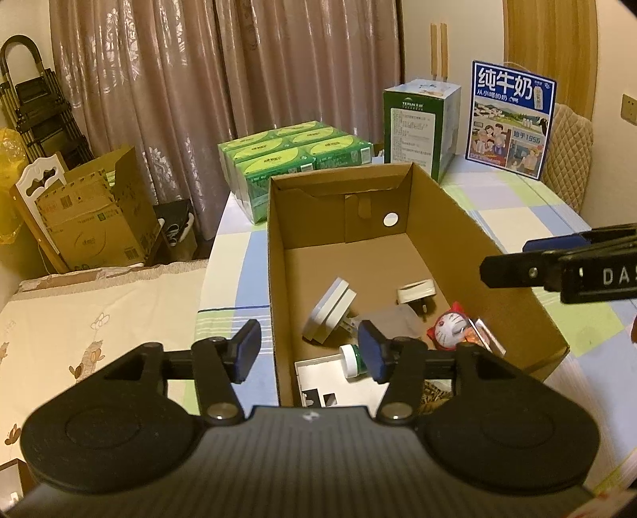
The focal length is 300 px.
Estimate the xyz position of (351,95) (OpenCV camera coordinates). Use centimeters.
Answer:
(20.4, -79.3, 134.8)

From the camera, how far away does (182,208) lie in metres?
1.56

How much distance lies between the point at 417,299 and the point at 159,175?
1652 mm

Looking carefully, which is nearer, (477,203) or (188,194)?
(477,203)

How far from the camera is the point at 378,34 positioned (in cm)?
120.1

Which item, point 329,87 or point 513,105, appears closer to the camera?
point 513,105

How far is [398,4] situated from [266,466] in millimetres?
1664

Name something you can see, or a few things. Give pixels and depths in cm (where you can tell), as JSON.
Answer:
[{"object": "white plug adapter", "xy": [416, 297], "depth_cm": 33.3}, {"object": "white flat card", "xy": [318, 382], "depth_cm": 26.3}, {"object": "folded trolley", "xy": [43, 107]}, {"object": "open cardboard box", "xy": [438, 207], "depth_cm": 35.9}, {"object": "blue milk bag", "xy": [513, 116], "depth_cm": 56.6}, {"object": "red-and-white cat toy", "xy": [450, 326], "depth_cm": 28.3}]

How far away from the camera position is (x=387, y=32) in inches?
46.16

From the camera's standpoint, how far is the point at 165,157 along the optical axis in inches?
58.48

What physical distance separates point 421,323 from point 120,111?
1.73 metres

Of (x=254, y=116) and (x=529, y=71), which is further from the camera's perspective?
(x=254, y=116)

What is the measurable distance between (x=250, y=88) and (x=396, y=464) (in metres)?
1.53

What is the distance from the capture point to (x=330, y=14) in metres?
1.09

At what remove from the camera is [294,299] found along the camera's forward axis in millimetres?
398

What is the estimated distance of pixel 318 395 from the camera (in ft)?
0.83

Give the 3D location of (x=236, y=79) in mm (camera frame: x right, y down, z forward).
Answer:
(-355, -814, 1205)

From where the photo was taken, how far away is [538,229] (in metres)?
0.47
